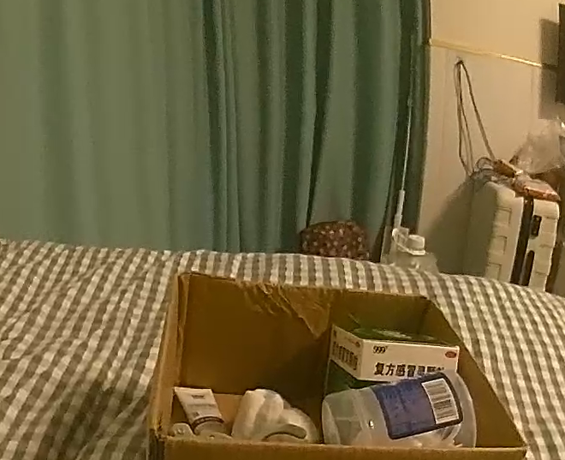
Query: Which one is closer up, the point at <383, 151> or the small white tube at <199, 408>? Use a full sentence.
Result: Between the point at <383, 151> and the small white tube at <199, 408>, the one that comes first in depth is the small white tube at <199, 408>.
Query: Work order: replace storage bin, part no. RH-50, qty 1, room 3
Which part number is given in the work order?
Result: RH-50
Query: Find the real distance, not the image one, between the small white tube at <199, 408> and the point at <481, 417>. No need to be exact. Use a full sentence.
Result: The small white tube at <199, 408> and the point at <481, 417> sit about 0.2 m from each other.
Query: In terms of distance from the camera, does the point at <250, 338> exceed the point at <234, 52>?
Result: no
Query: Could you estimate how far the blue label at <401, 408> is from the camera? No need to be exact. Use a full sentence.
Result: The camera is separated from the blue label at <401, 408> by 0.3 m.
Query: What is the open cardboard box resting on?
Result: A bed with a checked cover
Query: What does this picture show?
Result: An open cardboard box holding a tube, a medicine box, a clear plastic container and a white object sits in a room with green curtains and a pale suitcase.
